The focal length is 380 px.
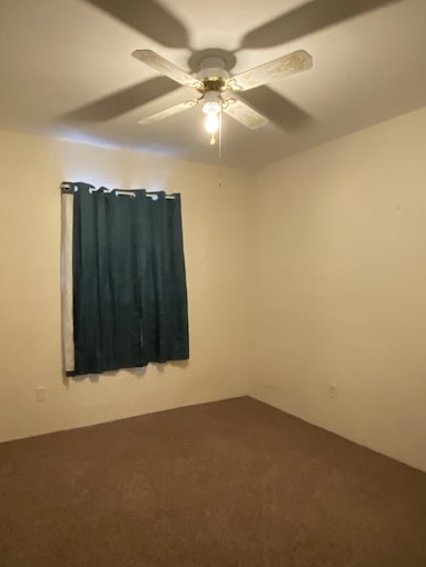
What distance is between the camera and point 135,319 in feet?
11.3

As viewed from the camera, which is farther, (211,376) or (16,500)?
(211,376)

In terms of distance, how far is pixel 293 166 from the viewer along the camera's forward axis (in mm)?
3741

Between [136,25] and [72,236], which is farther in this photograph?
[72,236]

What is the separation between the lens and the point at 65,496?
2.16 metres

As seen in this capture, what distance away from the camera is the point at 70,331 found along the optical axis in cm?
316

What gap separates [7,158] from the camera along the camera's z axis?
296 centimetres

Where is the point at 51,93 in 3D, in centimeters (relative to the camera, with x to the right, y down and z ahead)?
(-99, -113, 239)

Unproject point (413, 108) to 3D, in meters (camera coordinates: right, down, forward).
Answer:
(1.31, -1.13, 2.86)

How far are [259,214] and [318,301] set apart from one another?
1.16 m

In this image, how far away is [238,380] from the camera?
416 cm

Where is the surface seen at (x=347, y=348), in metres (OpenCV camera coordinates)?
(1.08, 0.56, 3.23)

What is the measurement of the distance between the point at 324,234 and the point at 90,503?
2731 millimetres

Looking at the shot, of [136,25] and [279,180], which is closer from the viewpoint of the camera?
[136,25]

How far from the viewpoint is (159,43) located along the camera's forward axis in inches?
76.5

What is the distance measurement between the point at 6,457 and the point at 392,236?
10.7 feet

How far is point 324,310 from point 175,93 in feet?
6.79

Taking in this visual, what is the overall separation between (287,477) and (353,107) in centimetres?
250

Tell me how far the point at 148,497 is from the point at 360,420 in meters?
1.81

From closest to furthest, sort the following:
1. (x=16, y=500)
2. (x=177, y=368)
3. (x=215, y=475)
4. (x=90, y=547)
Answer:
(x=90, y=547), (x=16, y=500), (x=215, y=475), (x=177, y=368)

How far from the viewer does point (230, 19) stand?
1816 millimetres

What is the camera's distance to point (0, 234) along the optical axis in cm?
292

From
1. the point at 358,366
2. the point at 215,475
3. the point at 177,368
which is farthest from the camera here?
the point at 177,368
